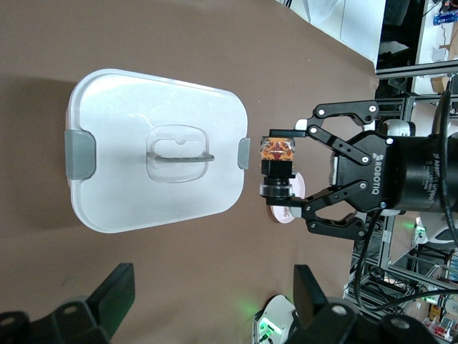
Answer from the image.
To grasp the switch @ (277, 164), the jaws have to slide right.
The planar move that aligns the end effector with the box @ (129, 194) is 14.5 cm left and 1.0 cm up.
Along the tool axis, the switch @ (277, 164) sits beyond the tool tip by 11.2 cm.
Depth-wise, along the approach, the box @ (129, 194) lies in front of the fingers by 25.8 cm.
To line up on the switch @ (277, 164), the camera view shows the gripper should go up.
